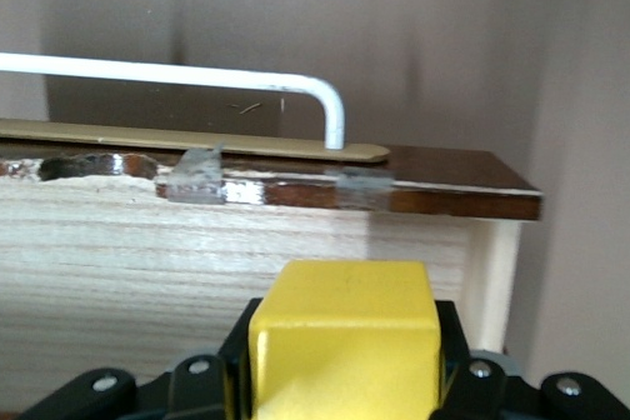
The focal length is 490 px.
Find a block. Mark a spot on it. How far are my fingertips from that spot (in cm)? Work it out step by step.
Where the fingertips would meet: at (355, 326), depth ~ 16.4 cm
Block: at (343, 333), depth ~ 12.6 cm
Forward = object depth - fingertip depth = 12.6 - 16.4 = -3.8 cm
Right of the fingertips ~ -0.1 cm
Down from the fingertips ~ -1.2 cm
Straight-line distance = sqrt(forward**2 + right**2 + down**2) = sqrt((-3.8)**2 + (-0.1)**2 + (-1.2)**2) = 4.0 cm
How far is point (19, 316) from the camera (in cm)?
26.1
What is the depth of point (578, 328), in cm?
41.1
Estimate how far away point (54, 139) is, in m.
0.191
